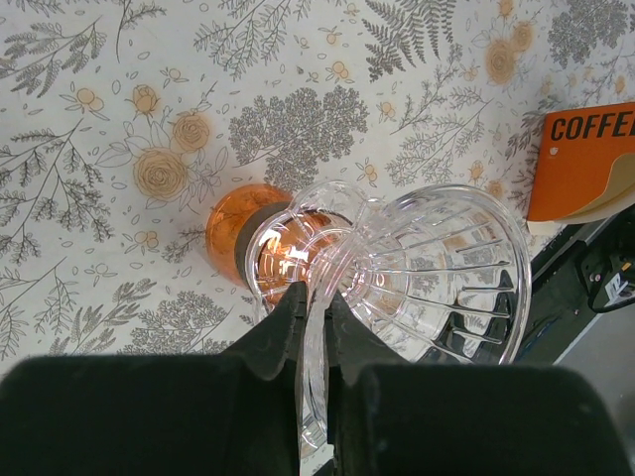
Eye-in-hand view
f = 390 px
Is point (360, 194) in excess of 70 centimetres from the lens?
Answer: Nope.
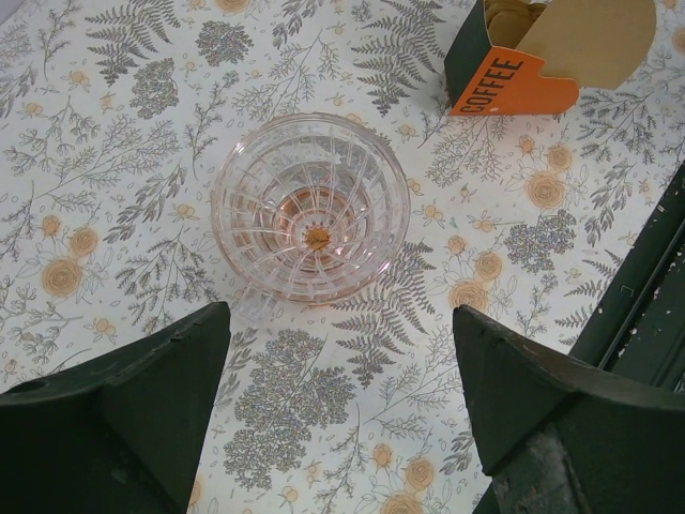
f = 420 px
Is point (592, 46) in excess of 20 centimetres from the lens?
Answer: Yep.
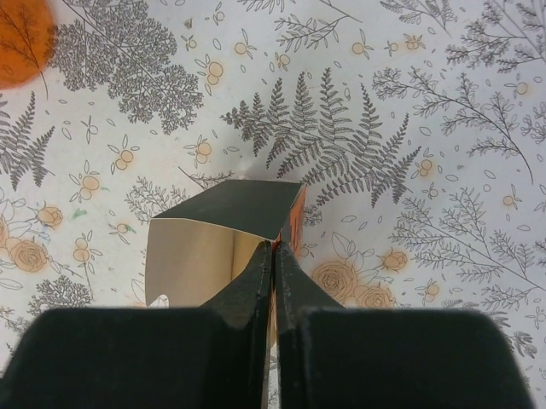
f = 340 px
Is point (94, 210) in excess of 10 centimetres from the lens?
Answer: Yep.
